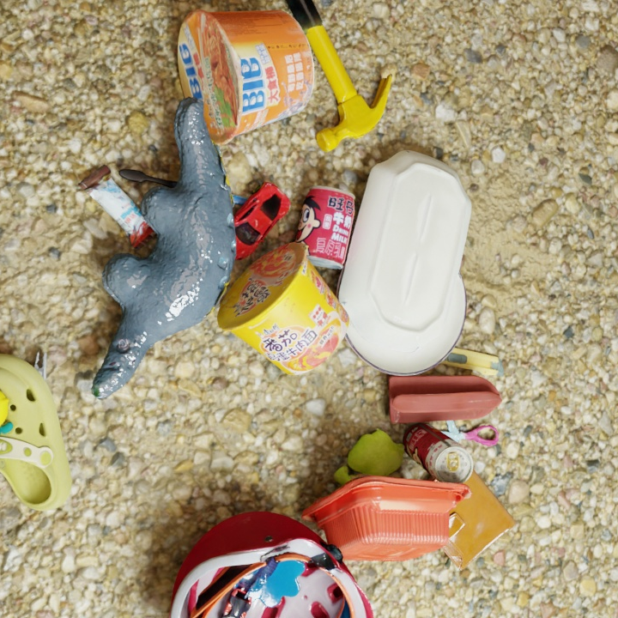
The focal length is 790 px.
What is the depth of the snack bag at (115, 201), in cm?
93.1
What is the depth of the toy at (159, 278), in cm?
91.5
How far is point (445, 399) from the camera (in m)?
1.009
